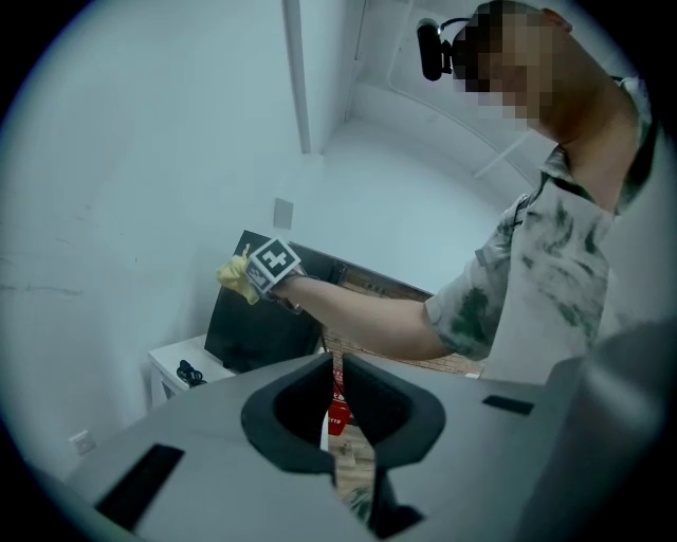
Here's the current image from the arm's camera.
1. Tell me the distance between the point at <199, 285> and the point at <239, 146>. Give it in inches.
25.8 in
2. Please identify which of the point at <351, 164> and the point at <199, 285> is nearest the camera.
The point at <199, 285>
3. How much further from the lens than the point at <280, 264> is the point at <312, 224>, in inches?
40.0 in
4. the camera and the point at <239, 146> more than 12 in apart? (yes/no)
Yes
